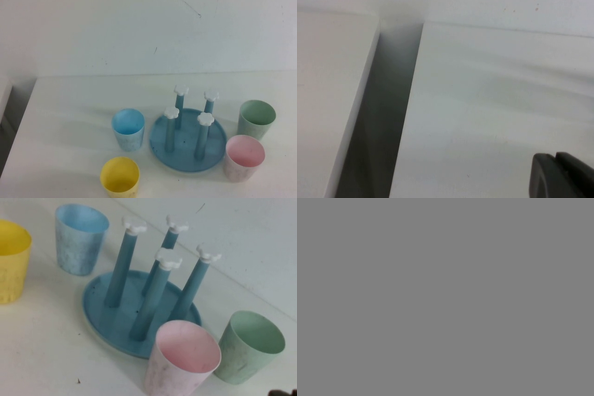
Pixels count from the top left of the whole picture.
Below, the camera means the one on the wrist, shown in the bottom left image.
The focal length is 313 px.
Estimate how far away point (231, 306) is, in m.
0.59
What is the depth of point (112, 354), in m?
0.41
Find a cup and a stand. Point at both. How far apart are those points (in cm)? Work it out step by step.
Cup: at (248, 348), depth ≈ 38.2 cm
Stand: at (108, 319), depth ≈ 45.2 cm
Gap in the image plane ≈ 18.6 cm
Depth gap = 45.2 - 38.2 = 7.0 cm
Straight-line distance = √(gap in the image plane² + depth gap²) = √(18.6² + 7.0²) = 19.9 cm
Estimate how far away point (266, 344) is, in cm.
43.9
